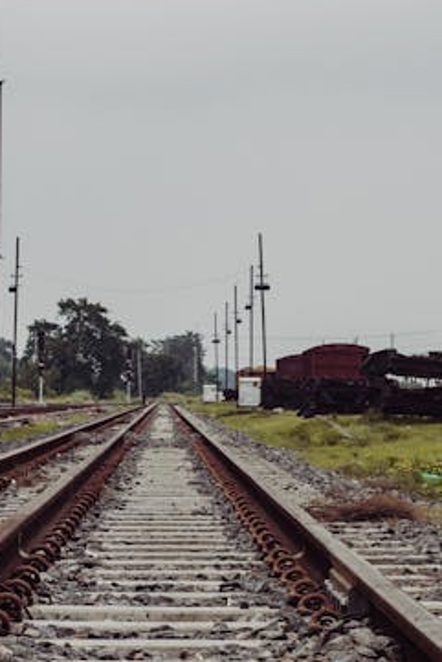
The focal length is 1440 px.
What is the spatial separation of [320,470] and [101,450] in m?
3.01

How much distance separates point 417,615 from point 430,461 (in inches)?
568

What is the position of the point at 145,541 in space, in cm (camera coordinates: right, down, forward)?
(-49, 137, 925)

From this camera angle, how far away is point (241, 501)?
39.2 feet

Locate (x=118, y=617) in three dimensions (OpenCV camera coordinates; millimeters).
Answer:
(-441, 1230, 6115)

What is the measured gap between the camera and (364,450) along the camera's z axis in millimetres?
24561

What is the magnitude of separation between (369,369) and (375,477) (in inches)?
786

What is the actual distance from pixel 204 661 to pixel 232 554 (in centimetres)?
345

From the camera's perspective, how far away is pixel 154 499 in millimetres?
13057

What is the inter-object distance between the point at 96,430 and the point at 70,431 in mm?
4422

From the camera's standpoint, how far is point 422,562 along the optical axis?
8.30m

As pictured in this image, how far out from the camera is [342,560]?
21.7 ft

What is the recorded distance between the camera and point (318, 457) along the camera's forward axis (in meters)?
22.5

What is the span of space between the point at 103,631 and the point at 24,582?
112 centimetres

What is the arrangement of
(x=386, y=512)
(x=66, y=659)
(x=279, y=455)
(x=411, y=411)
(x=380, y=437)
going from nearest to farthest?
(x=66, y=659), (x=386, y=512), (x=279, y=455), (x=380, y=437), (x=411, y=411)

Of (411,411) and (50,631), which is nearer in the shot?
(50,631)

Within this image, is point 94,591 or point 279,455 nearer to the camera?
point 94,591

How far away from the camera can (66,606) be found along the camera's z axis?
6339 mm

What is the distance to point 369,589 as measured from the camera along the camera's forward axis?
18.8 ft

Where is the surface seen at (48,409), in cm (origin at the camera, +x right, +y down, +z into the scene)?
(-748, 341, 6219)

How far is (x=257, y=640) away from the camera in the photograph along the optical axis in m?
5.56

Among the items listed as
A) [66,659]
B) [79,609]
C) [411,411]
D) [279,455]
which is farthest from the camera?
[411,411]
